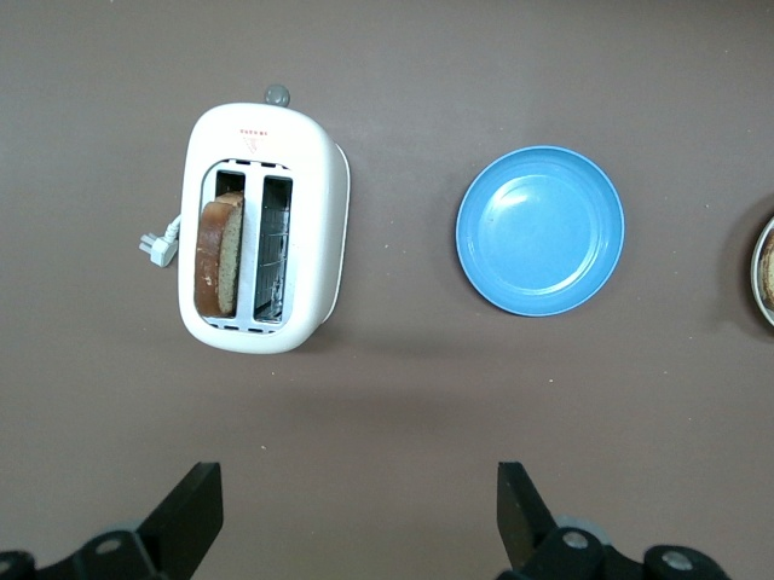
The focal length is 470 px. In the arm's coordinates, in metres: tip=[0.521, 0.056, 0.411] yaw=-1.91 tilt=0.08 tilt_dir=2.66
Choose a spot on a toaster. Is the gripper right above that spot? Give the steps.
Toaster: at (267, 151)
Spot straight below the gripper: (386, 290)
Offset right in the image ≈ -0.094 m
Offset up in the image ≈ 0.145 m
Image right, in the arm's axes = (cos(yaw), sin(yaw)) = (cos(-1.91), sin(-1.91)) = (-0.333, -0.943)
Image up, in the arm's axes = (-sin(yaw), cos(yaw)) = (0.943, -0.333)
Move = offset right · image right + offset up · image up = -0.094 · (-0.333, -0.943) + 0.145 · (0.943, -0.333) = (0.168, 0.040) m
Target = tip + move = (0.521, 0.056) + (0.168, 0.040) = (0.689, 0.096) m
Distance to move = √(0.168² + 0.040²) = 0.173 m
Lined up (within 0.02 m)? 0.173 ≥ 0.02, so no
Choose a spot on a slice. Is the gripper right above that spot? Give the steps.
Slice: at (219, 242)
Spot straight below the gripper: (386, 290)
Offset right in the image ≈ -0.124 m
Offset up in the image ≈ 0.072 m
Image right, in the arm's axes = (cos(yaw), sin(yaw)) = (cos(-1.91), sin(-1.91)) = (-0.333, -0.943)
Image up, in the arm's axes = (-sin(yaw), cos(yaw)) = (0.943, -0.333)
Move = offset right · image right + offset up · image up = -0.124 · (-0.333, -0.943) + 0.072 · (0.943, -0.333) = (0.109, 0.093) m
Target = tip + move = (0.521, 0.056) + (0.109, 0.093) = (0.630, 0.149) m
Distance to move = √(0.109² + 0.093²) = 0.143 m
Lined up (within 0.02 m)? 0.143 ≥ 0.02, so no
